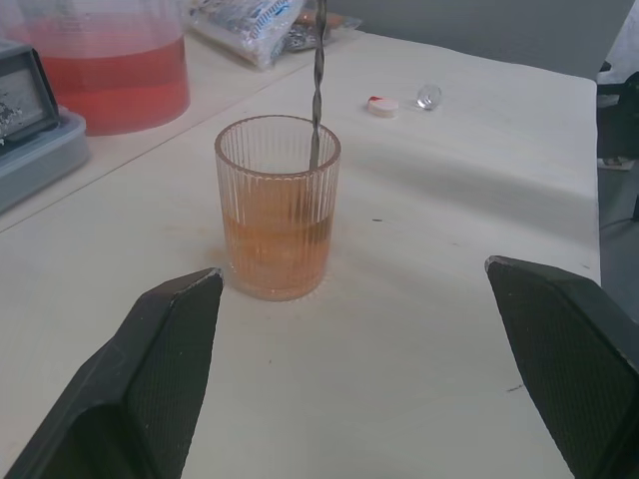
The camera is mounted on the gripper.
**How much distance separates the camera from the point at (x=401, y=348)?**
The camera is 22.4 centimetres from the point at (x=401, y=348).

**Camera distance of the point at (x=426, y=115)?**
It's about 46.8 centimetres away.

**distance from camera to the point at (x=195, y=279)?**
That's 8.6 centimetres.

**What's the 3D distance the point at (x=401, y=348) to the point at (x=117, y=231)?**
About 21.6 centimetres apart.

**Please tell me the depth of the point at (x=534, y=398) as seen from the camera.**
I'd say 7.9 centimetres.

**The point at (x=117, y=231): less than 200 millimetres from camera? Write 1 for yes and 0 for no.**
0

